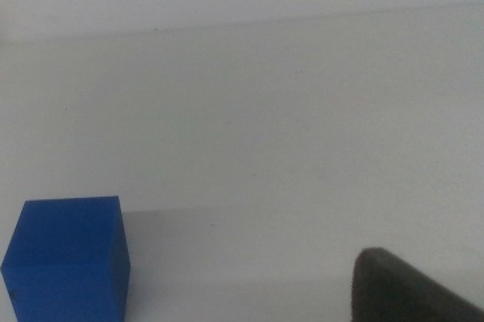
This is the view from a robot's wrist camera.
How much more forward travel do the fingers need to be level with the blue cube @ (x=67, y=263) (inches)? 4.6 in in the pointing direction.
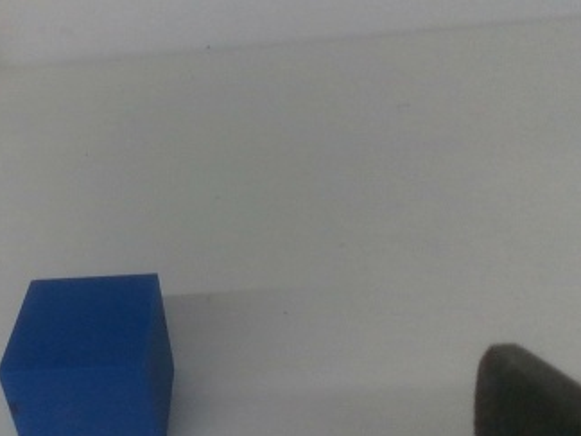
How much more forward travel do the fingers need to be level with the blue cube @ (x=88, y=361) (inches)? 4.6 in in the pointing direction.
